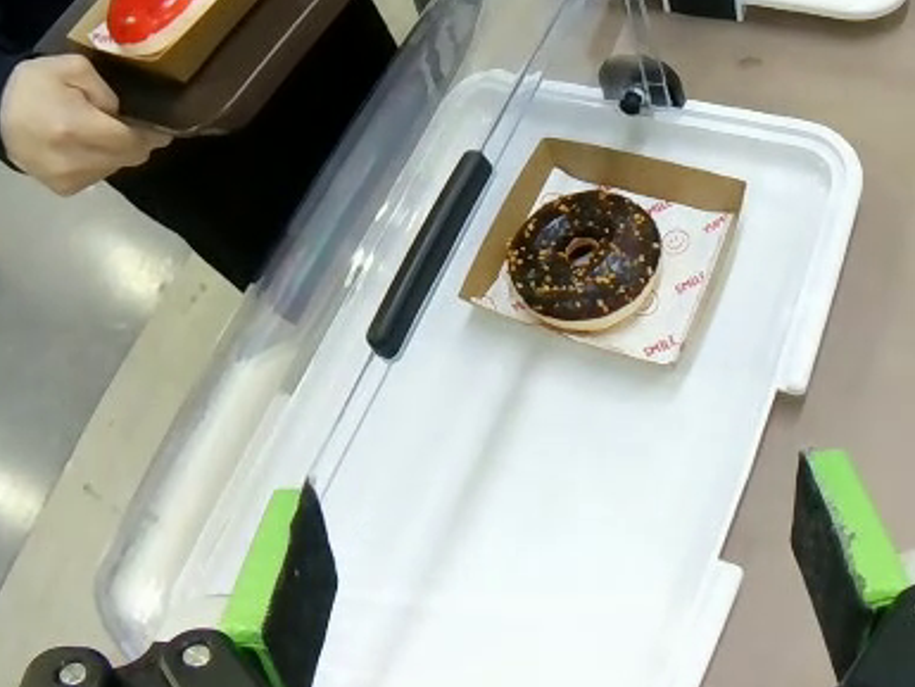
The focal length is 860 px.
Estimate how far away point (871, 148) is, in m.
0.543
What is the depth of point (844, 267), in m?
0.504
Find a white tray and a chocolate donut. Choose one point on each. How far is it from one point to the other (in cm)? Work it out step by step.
White tray: pixel (531, 488), depth ≈ 46.9 cm
Chocolate donut: pixel (583, 260), depth ≈ 51.3 cm
Difference across the image ≈ 13.1 cm
Depth difference = 51.3 - 46.9 = 4.4 cm
Total distance = sqrt(difference across the image^2 + depth difference^2) = sqrt(13.1^2 + 4.4^2) = 13.8 cm
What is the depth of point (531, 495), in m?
0.467
